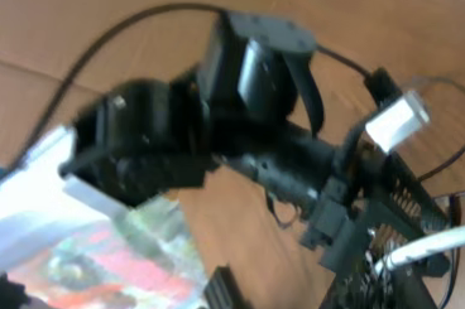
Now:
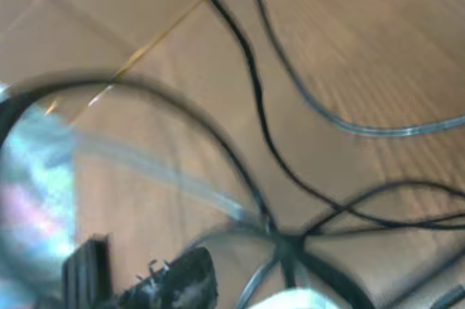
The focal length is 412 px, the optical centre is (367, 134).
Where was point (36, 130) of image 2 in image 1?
[152, 213]
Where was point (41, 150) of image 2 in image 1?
[161, 227]
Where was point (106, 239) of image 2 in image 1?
[227, 265]
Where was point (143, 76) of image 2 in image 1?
hidden
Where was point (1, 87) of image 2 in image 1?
hidden
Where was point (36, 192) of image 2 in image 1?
[166, 262]
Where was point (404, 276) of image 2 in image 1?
hidden
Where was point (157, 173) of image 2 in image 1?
[248, 207]
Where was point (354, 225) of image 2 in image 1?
hidden
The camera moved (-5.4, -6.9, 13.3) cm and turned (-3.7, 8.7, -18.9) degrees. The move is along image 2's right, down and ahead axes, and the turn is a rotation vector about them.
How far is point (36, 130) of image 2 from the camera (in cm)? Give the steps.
Match in image 1: (152, 213)
Lens distortion: too large to triangulate
Depth ~ 82.0 cm
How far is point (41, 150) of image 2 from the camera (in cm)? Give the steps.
Match in image 1: (161, 227)
Lens distortion: too large to triangulate
Depth ~ 85.1 cm
